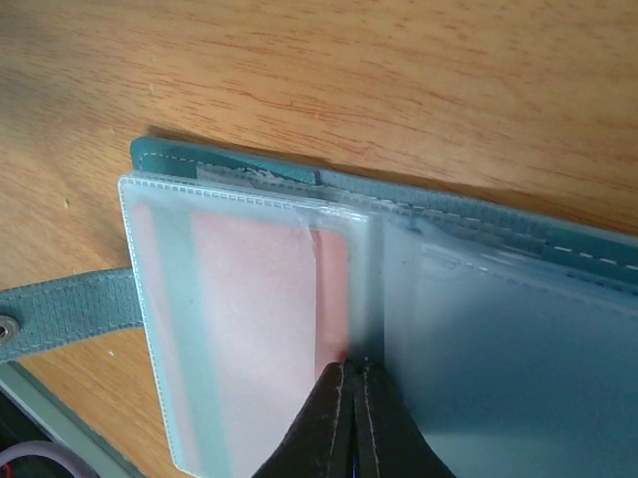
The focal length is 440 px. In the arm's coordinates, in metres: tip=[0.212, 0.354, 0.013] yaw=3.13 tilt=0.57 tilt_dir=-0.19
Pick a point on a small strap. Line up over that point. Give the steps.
Small strap: at (64, 311)
Where the gripper would land: (364, 374)
Offset right in the picture ~ -0.085 m
Offset up in the picture ~ 0.001 m
Picture right, in the arm's axes = (cos(yaw), sin(yaw)) = (cos(3.13), sin(3.13)) = (-1.000, 0.012)
Picture up, in the arm's axes = (-sin(yaw), cos(yaw)) = (-0.012, -1.000)
Move = offset right * picture right + offset up * picture up = -0.085 * (-1.000, 0.012) + 0.001 * (-0.012, -1.000) = (0.085, -0.002) m
Goal = tip + move = (0.212, 0.354) + (0.085, -0.002) = (0.297, 0.352) m
Length of the move = sqrt(0.085**2 + (-0.002)**2) = 0.085 m
Lined up already (within 0.02 m)? 0.085 >= 0.02, so no
